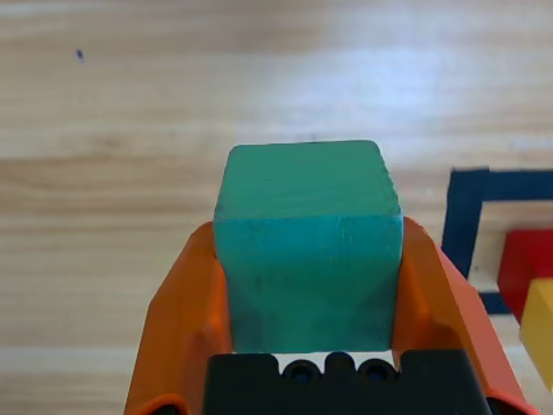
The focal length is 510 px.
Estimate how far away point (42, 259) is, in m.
0.306
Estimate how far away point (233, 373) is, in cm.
7.6
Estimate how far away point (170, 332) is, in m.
0.097
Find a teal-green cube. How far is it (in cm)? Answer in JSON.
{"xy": [307, 223], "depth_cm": 11.1}
